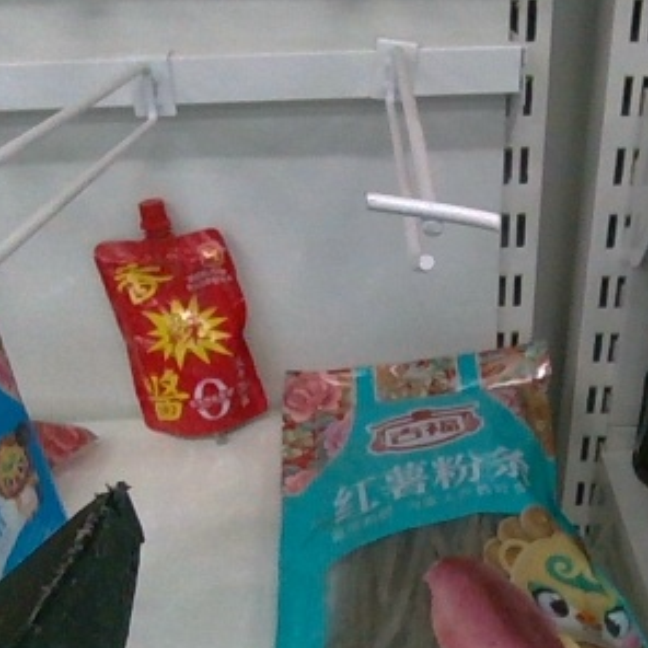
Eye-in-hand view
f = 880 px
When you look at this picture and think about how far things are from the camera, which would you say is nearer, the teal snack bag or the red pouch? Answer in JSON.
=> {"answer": "teal snack bag"}
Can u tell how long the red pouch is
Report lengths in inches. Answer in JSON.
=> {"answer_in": 6.9}
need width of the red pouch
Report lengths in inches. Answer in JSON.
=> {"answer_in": 3.6}
